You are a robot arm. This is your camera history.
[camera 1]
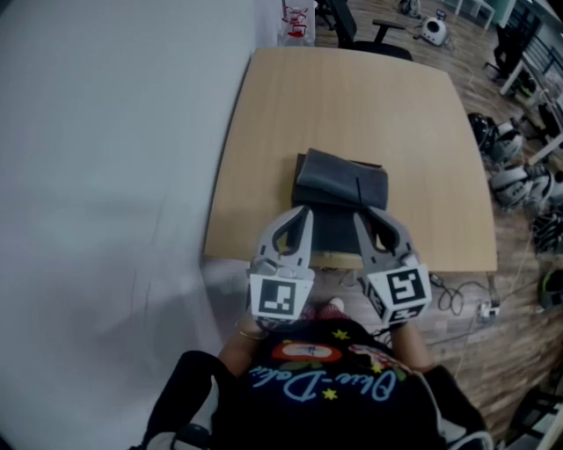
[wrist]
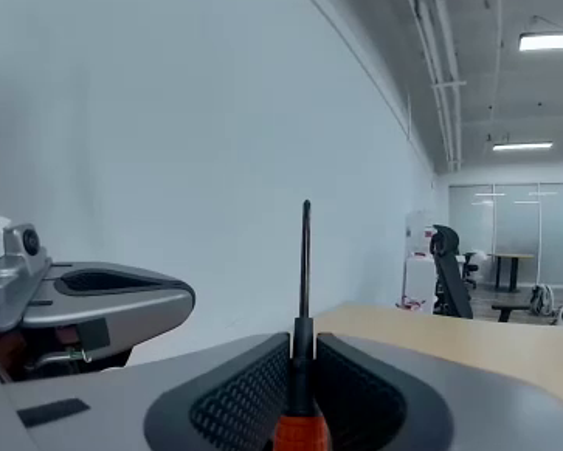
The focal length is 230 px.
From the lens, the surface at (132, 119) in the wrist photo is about 394 millimetres away.
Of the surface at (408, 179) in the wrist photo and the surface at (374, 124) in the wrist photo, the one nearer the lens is the surface at (374, 124) in the wrist photo.
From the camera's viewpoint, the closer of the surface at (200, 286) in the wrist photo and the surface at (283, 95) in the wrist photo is the surface at (200, 286) in the wrist photo.
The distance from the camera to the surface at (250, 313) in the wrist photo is 632 millimetres.
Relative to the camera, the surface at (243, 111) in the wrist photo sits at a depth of 598 millimetres.
